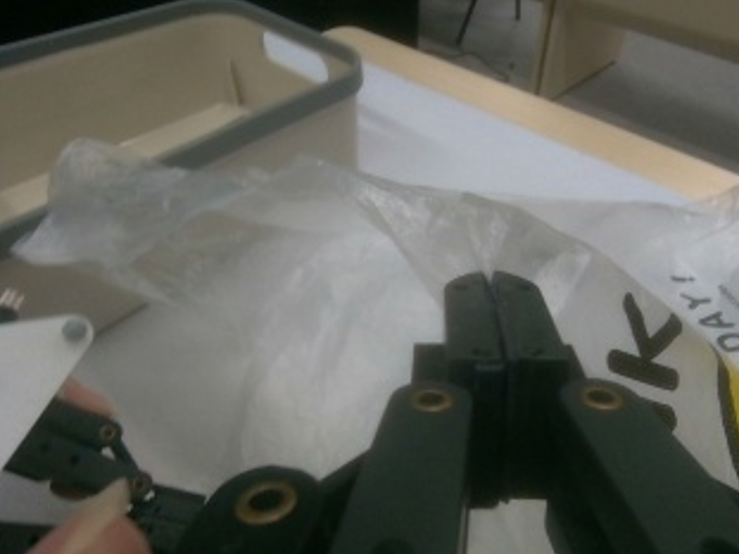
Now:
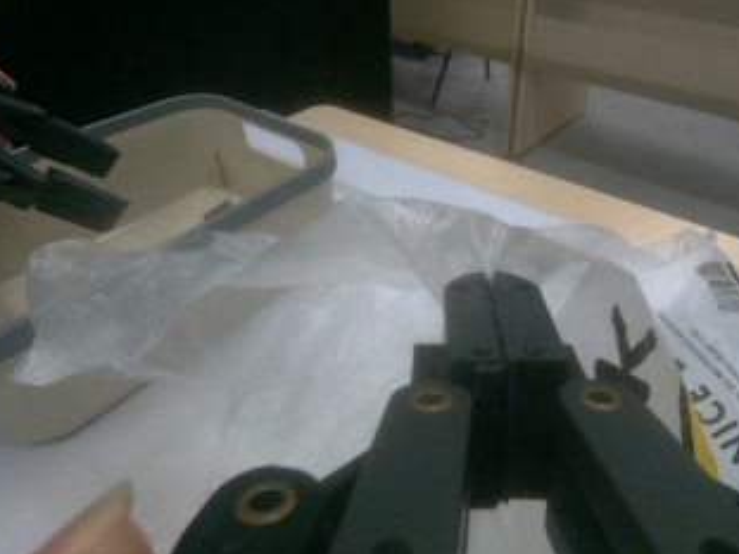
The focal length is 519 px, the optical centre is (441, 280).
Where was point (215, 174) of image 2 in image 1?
[231, 88]
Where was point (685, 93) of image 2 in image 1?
[729, 45]
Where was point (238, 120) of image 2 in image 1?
[258, 29]
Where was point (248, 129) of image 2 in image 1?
[268, 40]
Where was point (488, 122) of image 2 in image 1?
[515, 66]
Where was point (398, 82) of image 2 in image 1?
[424, 16]
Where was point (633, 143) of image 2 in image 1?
[665, 97]
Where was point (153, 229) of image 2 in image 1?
[164, 145]
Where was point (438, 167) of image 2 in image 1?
[470, 99]
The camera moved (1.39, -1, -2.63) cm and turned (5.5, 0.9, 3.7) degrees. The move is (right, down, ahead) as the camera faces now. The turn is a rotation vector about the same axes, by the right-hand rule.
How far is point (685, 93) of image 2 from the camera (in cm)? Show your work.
In image 1: (729, 45)
Lens distortion: small
Corrected for the turn = (729, 45) rotated by (-5.5, -0.9, -3.7) degrees = (694, 88)
Shift in x = 694 - 685 = 9 px, too small to triangulate
Depth ≈ 152.6 cm
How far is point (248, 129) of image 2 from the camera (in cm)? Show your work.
In image 1: (268, 40)
Lens distortion: small
Corrected for the turn = (268, 40) rotated by (-5.5, -0.9, -3.7) degrees = (252, 108)
Shift in y = 108 - 129 = -21 px
Pixels from centre = 108 - 280 = -172 px
Depth = (focal length × move down - pixels from centre × move ahead) / shift = (519 × (-1) - (-172) × (-2.63)) / (-21) = (-519 - 452.36) / (-21) = -971.36 / (-21) = 46.3 cm
